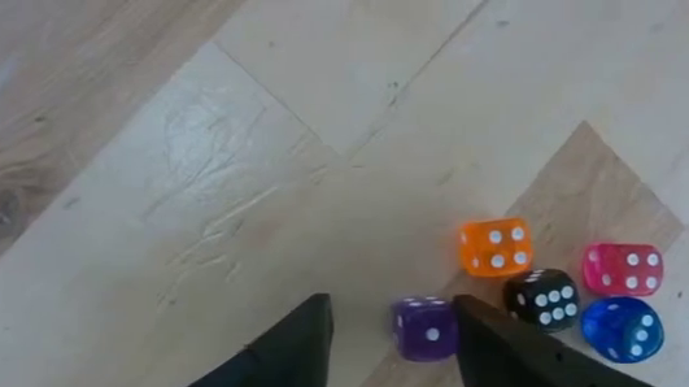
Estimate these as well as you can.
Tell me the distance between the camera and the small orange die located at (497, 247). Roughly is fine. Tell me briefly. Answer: It's about 4 inches away.
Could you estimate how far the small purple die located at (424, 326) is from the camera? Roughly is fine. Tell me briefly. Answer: About 4 inches.
